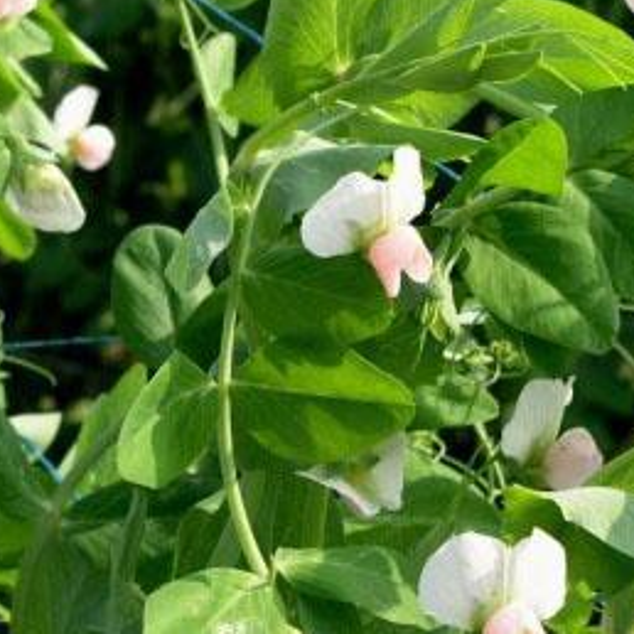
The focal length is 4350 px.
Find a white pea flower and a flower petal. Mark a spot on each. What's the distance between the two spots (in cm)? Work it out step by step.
White pea flower: at (495, 583), depth ≈ 96.8 cm
Flower petal: at (463, 581), depth ≈ 97.0 cm
Difference across the image ≈ 0.7 cm
Depth difference = 97.0 - 96.8 = 0.2 cm
Distance = √(difference across the image² + depth difference²) = √(0.7² + 0.2²) = 0.7 cm
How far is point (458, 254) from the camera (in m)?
1.037
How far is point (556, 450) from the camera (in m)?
1.061
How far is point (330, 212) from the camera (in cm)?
98.7
